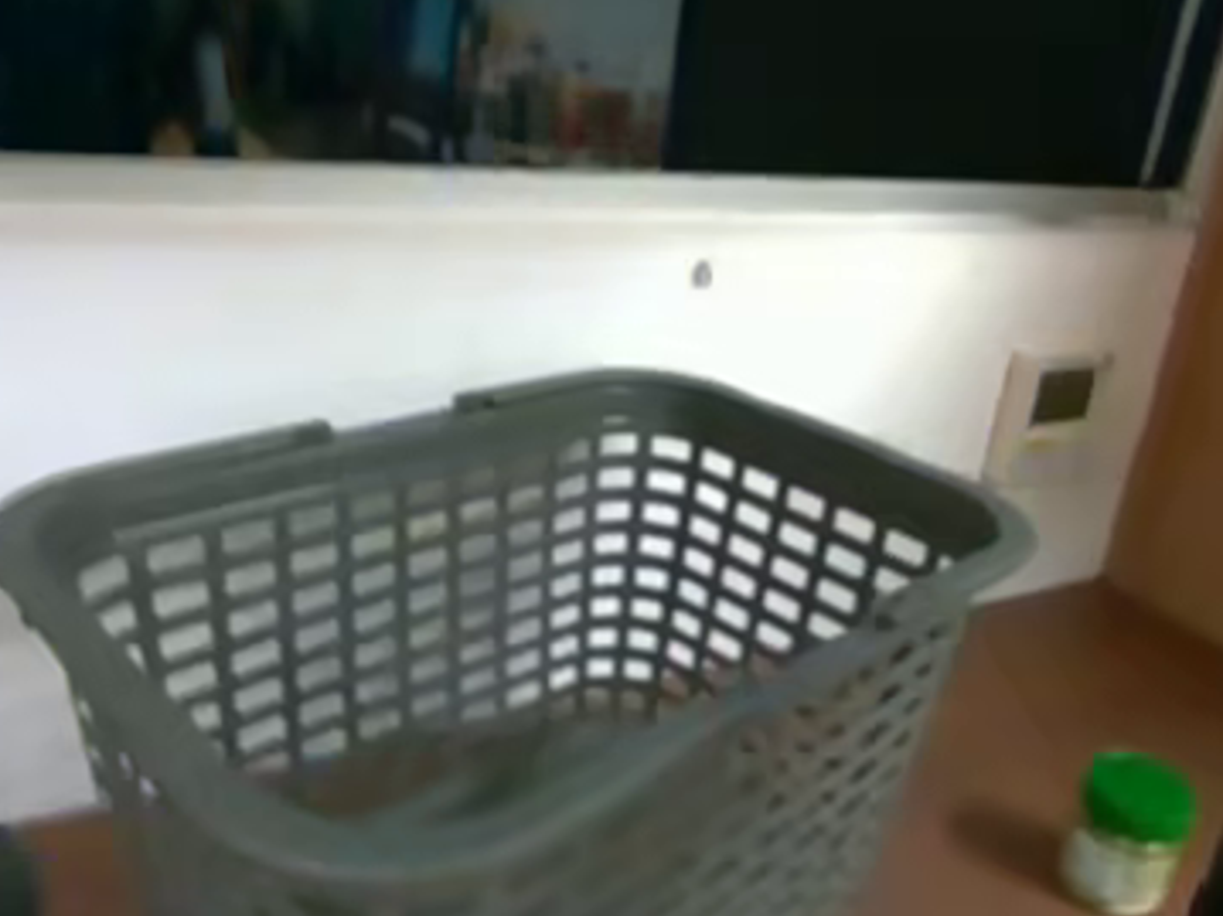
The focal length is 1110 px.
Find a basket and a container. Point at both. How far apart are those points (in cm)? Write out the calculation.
Basket: at (502, 652), depth ≈ 69.2 cm
Container: at (1122, 846), depth ≈ 68.9 cm
Difference in the image plane ≈ 40.6 cm
Depth difference = 69.2 - 68.9 = 0.3 cm
Distance = √(difference in the image plane² + depth difference²) = √(40.6² + 0.3²) = 40.6 cm
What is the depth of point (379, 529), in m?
0.60
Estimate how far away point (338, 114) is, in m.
0.63
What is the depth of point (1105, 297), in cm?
98.0
